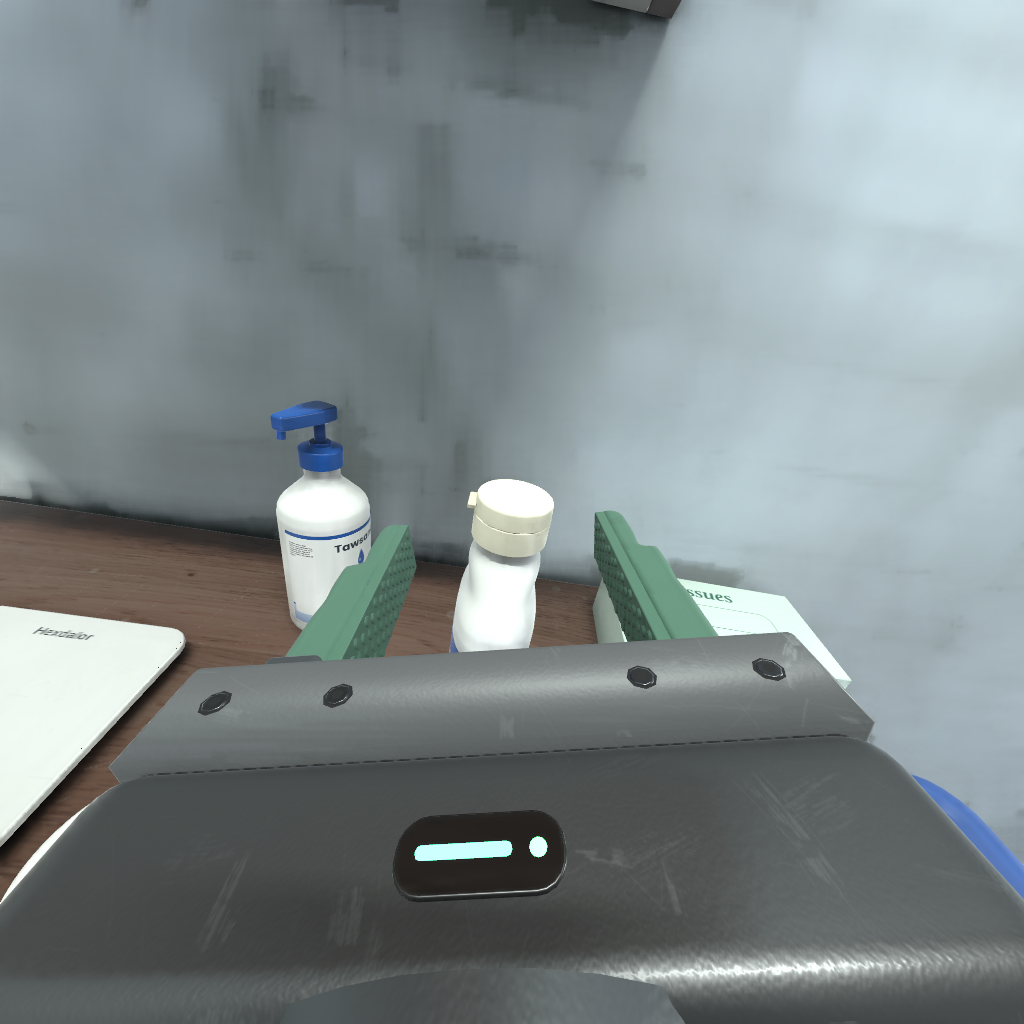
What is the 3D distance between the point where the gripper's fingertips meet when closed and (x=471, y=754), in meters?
0.107

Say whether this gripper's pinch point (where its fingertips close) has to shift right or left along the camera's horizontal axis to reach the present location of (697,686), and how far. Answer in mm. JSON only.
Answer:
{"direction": "right", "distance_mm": 33}

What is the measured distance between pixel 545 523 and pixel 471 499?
0.039 metres

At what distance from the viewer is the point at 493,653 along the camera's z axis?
7.5 cm

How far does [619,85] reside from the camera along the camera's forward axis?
29.9 centimetres

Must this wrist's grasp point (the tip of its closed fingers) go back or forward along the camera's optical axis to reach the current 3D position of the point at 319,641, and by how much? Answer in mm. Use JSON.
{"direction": "back", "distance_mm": 64}

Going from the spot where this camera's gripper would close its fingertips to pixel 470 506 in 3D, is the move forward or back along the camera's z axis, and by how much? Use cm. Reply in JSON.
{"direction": "forward", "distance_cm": 3.9}

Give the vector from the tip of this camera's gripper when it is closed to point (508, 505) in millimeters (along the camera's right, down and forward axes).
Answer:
(2, -14, 32)

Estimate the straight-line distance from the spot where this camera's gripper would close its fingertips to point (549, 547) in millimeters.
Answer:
339

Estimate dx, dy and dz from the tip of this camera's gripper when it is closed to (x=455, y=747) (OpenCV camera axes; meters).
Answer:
(-0.005, 0.022, -0.105)

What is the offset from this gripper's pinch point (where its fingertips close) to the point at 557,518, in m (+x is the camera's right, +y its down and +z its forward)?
(0.057, -0.004, 0.314)

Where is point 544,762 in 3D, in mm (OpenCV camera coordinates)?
(4, 34, 55)

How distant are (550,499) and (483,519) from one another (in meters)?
0.036

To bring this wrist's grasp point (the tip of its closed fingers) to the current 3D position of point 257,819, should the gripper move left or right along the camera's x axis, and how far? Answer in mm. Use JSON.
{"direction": "left", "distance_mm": 28}

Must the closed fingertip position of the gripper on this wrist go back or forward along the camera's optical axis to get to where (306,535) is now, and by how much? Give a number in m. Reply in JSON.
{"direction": "forward", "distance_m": 0.155}

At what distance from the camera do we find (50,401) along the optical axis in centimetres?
42.4

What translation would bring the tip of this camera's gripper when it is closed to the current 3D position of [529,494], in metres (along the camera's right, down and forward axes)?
(0.012, -0.020, 0.046)

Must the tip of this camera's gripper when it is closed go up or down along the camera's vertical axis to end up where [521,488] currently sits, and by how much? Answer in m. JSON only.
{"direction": "up", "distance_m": 0.024}

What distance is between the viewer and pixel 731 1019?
35mm

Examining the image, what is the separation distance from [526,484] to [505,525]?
0.036 meters
